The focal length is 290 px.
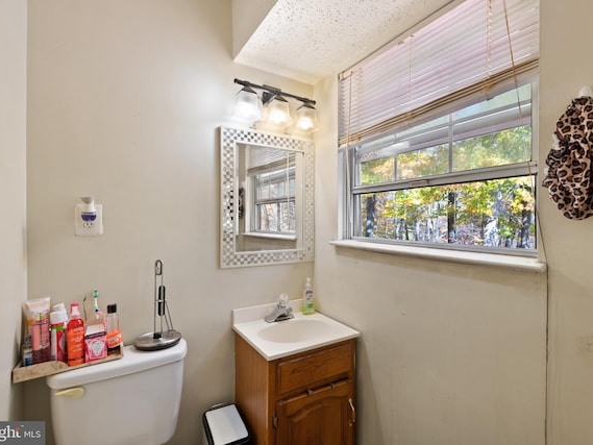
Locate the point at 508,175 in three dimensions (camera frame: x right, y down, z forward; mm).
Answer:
(748, -166, 996)

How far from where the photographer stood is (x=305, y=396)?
1339 millimetres

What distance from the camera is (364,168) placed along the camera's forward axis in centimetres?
167

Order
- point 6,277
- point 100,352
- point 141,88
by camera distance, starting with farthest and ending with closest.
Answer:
1. point 141,88
2. point 100,352
3. point 6,277

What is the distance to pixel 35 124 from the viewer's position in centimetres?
121

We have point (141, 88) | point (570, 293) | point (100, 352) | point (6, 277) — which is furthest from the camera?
point (141, 88)

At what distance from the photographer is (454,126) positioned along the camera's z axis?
1203mm

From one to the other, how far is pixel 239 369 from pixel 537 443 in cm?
127

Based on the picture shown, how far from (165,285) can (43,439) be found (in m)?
0.67

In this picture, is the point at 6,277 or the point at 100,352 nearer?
the point at 6,277

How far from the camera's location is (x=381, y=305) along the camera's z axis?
139 centimetres

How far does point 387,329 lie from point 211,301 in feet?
2.99

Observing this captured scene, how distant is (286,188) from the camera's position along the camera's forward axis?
1808 mm

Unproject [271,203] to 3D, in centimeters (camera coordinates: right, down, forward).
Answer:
(-15, -11, 175)

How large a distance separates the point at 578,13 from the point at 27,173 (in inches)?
76.1

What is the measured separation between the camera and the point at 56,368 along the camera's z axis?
1.09 m

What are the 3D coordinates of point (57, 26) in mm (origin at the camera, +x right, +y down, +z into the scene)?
(-992, -817, 1245)

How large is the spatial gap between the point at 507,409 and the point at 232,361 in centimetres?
126

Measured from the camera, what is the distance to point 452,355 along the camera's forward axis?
1.09 m

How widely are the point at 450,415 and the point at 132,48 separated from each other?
2083 millimetres

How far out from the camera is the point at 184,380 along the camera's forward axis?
1.50m

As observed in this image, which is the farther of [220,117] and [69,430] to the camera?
[220,117]
